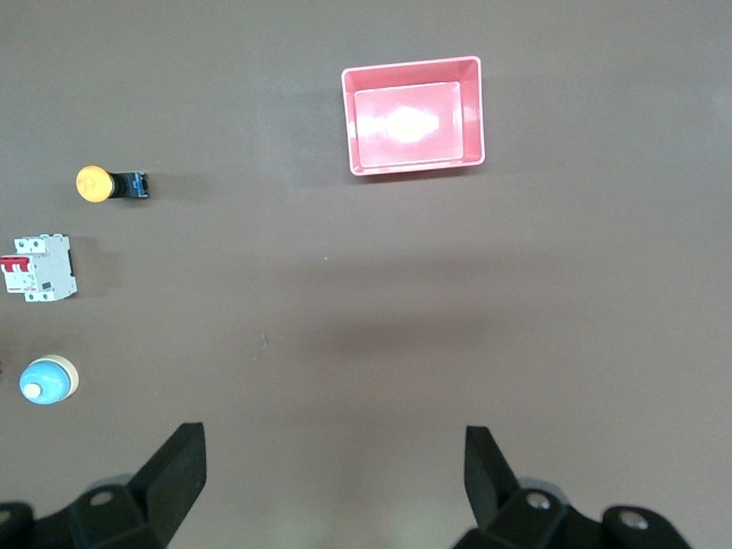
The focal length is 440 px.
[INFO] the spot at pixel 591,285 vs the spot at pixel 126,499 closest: the spot at pixel 126,499
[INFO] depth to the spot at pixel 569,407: 60 centimetres
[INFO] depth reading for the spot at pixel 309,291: 57 centimetres
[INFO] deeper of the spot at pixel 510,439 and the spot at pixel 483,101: the spot at pixel 510,439
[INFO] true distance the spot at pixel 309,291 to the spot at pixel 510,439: 34 centimetres
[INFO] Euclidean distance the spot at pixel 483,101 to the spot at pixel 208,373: 49 centimetres
